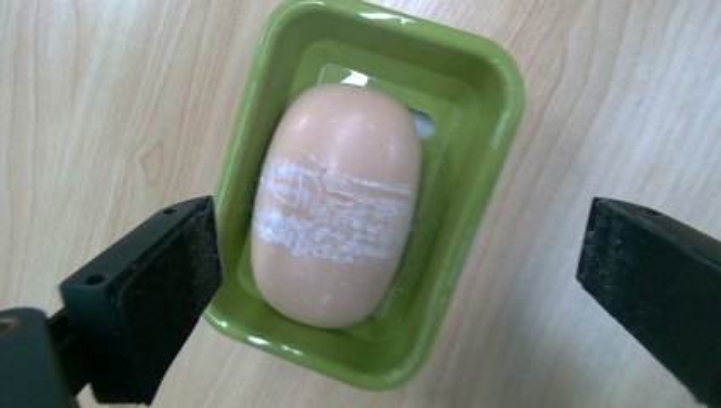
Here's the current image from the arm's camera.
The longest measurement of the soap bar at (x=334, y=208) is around 9 cm.
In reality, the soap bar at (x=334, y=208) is 5 cm wide.
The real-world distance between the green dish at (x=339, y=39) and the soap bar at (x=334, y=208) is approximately 6 cm.
